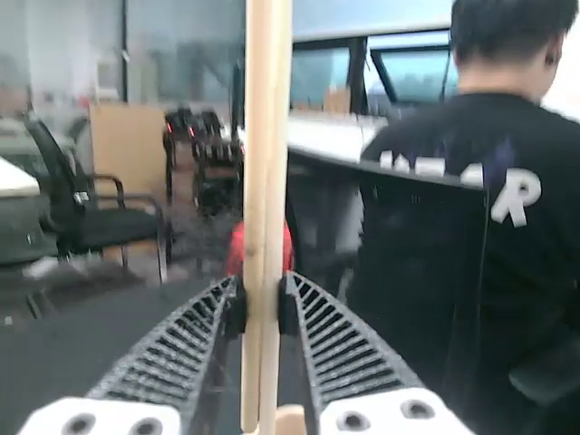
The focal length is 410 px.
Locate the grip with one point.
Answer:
[288,308]

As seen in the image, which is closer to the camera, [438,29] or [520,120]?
[520,120]

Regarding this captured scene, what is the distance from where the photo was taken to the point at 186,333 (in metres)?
0.10

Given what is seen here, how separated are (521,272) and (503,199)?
97 mm

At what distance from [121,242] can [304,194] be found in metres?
0.89

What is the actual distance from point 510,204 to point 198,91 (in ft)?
8.17

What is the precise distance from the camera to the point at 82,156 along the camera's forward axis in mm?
1767

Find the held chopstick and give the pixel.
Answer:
[267, 136]

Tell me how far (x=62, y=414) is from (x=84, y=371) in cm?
39.1

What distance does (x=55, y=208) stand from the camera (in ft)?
4.25

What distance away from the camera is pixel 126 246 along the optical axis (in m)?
1.38

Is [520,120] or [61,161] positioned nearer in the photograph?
[520,120]

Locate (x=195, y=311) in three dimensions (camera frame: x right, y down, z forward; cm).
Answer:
(-2.3, 2.5, 10.5)

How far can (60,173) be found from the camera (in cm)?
128.0

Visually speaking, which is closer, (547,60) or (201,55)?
(547,60)

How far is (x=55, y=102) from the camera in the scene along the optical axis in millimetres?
2332

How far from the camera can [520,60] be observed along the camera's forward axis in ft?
1.80

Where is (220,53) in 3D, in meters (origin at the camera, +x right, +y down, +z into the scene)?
(-0.429, -1.062, 2.765)

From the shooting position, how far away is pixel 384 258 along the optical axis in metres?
0.61
